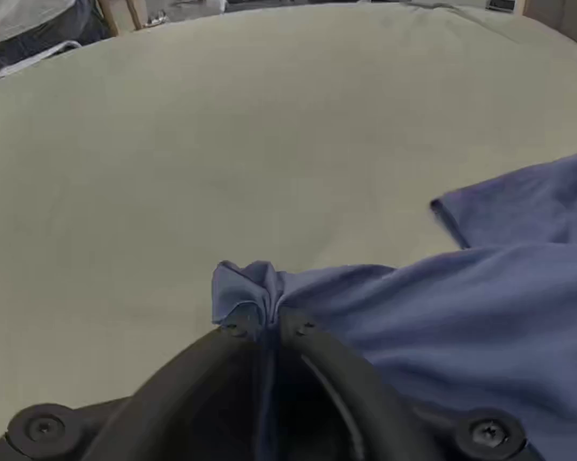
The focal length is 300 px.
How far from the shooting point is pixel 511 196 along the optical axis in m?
0.181

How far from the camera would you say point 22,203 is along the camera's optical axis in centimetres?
20.3

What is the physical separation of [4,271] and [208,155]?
189mm

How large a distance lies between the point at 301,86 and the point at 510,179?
22.4 cm

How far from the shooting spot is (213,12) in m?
2.358

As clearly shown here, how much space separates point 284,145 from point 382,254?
0.390 ft

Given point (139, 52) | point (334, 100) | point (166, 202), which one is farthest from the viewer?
point (139, 52)

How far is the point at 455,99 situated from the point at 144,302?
1.119 ft

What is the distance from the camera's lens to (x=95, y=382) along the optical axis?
126 mm

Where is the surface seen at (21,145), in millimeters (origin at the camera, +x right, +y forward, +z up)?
(-321, 261, 88)

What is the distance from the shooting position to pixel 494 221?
168mm

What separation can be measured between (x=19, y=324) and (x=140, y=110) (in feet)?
0.805

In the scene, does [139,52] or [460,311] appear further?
[139,52]

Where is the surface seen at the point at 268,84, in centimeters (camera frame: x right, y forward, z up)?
(-2.1, 30.4, 15.8)

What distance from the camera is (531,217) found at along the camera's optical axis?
166mm

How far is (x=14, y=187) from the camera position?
215 mm

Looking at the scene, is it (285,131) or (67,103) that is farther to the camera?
(67,103)

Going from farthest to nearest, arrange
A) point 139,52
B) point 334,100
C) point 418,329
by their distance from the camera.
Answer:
point 139,52 > point 334,100 > point 418,329

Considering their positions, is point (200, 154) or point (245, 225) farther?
point (200, 154)

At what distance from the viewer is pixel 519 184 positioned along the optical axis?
0.633ft

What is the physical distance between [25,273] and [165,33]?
1.755 feet

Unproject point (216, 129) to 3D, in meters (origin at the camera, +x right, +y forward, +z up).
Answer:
(-0.063, 0.253, 0.088)

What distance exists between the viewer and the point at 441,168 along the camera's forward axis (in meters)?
0.215
